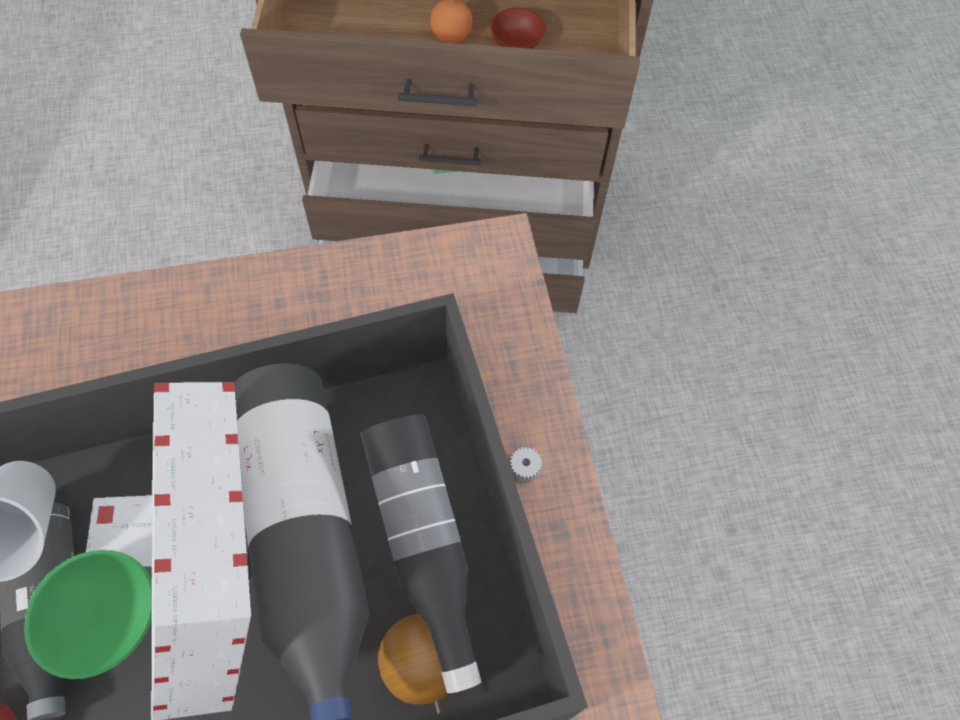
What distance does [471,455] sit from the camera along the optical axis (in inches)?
35.70

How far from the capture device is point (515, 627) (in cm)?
82.9

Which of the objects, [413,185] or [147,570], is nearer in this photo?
[147,570]

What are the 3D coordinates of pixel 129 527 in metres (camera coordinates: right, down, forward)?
(-0.321, 0.153, 0.790)

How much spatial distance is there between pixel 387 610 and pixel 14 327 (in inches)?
20.94

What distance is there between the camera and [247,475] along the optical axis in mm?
743

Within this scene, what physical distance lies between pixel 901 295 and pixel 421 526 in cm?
147.2

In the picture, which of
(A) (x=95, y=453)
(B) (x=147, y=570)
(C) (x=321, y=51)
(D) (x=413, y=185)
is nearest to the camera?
(B) (x=147, y=570)

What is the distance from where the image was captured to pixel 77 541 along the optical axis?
2.816 ft

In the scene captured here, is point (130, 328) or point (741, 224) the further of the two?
point (741, 224)

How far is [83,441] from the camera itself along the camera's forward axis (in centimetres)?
88.6

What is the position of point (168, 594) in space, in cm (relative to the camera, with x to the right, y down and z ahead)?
(-20.7, 15.6, 57.5)

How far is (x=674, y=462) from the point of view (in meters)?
1.65

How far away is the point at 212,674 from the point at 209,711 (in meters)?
0.07

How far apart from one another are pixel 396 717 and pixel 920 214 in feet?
5.50

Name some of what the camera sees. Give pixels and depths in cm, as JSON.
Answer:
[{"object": "bottle", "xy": [423, 538], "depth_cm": 72.3}]

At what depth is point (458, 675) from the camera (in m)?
0.71

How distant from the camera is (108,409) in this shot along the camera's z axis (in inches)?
33.21
